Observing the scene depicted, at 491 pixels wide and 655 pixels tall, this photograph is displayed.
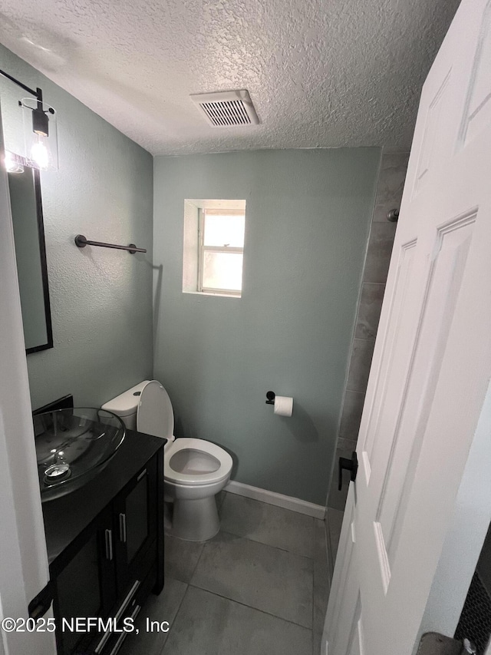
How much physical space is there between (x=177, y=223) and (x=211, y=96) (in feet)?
2.56

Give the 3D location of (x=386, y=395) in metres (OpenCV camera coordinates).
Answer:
(0.38, 0.18, 0.72)

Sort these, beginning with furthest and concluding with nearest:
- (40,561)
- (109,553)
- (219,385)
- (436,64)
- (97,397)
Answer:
(219,385)
(97,397)
(109,553)
(436,64)
(40,561)

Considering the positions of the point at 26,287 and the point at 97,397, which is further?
the point at 97,397

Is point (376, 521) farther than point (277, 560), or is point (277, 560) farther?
point (277, 560)

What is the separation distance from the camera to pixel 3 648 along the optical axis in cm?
48

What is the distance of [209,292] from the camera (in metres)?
1.96

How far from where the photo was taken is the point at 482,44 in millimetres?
417

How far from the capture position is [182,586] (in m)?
1.40

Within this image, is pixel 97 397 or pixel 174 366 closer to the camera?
pixel 97 397

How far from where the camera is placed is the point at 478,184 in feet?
1.22

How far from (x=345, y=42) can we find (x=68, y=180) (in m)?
1.17

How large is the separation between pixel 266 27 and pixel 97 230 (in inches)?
42.5

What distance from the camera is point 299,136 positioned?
4.40 feet

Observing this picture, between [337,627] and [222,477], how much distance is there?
0.82 metres

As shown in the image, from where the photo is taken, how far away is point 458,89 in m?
0.48

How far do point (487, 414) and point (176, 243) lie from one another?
5.76 feet

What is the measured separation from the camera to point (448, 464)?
0.36 m

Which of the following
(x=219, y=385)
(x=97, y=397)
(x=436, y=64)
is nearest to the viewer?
(x=436, y=64)

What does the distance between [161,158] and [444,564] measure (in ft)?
6.81

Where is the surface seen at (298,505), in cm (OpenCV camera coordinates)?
(37, 125, 188)

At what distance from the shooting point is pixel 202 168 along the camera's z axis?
5.34 feet

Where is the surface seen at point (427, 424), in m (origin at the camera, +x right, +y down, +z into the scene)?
(0.31, 0.16, 0.45)
